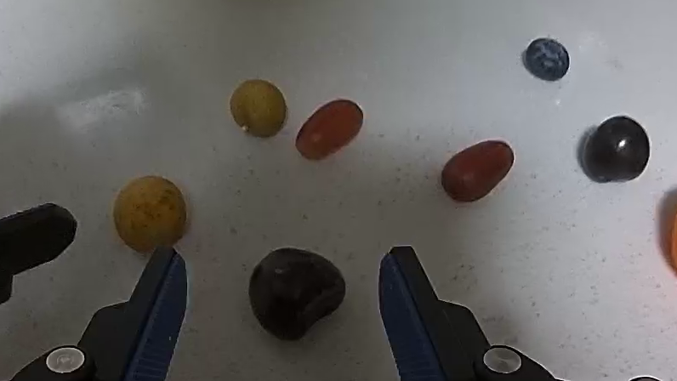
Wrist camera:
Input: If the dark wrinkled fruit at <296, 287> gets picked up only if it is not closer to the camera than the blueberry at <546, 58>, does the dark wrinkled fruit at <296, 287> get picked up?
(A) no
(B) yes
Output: A
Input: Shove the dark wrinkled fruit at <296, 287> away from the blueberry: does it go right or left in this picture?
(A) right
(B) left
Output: B
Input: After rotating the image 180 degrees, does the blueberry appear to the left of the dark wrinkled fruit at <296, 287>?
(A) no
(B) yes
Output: B
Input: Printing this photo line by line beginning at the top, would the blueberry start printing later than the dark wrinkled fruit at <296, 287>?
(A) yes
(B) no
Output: B
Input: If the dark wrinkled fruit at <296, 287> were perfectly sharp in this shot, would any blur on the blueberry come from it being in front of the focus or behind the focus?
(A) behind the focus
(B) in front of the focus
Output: A
